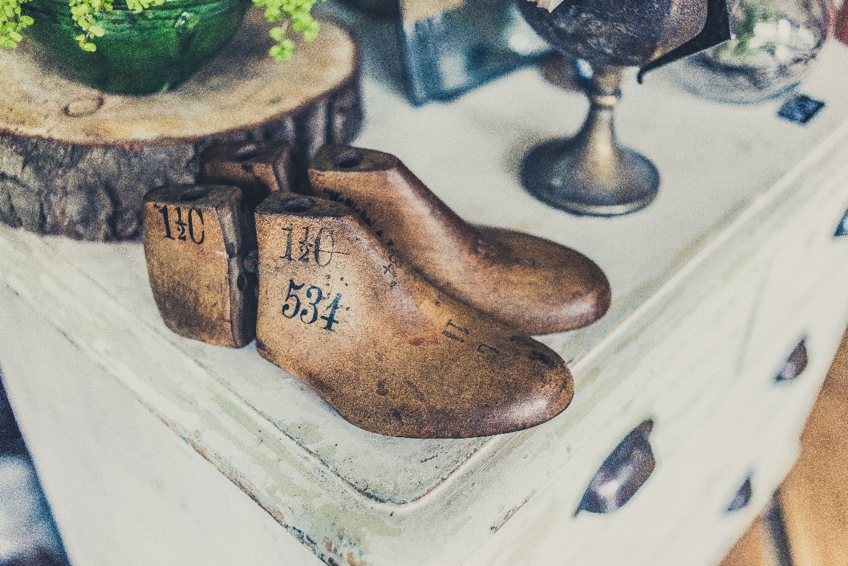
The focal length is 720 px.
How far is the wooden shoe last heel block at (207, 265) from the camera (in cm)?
46.5
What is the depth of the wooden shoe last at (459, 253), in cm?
50.5
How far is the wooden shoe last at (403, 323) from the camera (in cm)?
43.2
